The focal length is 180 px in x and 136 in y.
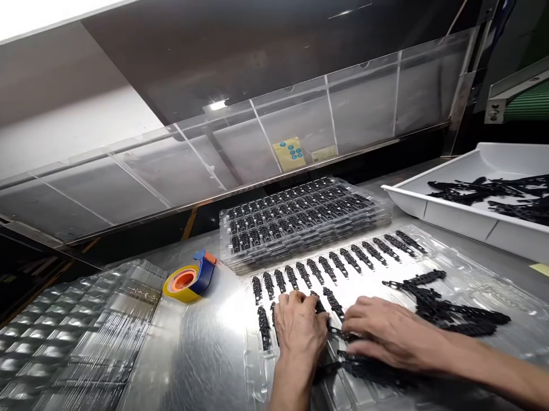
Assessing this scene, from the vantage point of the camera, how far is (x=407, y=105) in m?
0.588

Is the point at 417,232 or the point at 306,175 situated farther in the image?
the point at 306,175

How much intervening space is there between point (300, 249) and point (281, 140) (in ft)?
1.457

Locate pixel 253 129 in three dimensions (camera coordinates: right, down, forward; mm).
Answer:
(-64, -299, 538)

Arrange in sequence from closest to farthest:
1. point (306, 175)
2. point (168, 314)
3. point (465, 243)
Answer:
point (465, 243)
point (168, 314)
point (306, 175)

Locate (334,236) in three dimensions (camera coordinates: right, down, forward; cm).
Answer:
(16.9, 11.6, 50.7)

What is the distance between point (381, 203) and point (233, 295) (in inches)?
19.57

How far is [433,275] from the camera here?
1.180ft

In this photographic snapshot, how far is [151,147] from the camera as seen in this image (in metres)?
0.532

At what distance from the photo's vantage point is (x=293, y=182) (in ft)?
3.373

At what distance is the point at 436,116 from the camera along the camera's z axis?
2.130 feet

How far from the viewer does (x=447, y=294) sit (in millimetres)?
322

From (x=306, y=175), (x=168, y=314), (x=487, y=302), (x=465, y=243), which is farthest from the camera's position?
(x=306, y=175)

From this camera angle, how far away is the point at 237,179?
2.110 feet

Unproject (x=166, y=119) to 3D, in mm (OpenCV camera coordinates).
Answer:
(-300, -319, 502)

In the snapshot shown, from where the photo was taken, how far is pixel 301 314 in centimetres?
28.8

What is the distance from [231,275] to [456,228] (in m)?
0.579

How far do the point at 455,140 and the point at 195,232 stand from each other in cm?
224.8

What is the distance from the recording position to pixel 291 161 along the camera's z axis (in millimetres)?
627

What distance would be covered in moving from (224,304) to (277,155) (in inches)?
22.87

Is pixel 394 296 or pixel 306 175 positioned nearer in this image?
pixel 394 296

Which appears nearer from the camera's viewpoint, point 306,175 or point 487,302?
point 487,302

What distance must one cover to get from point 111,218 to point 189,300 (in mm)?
482
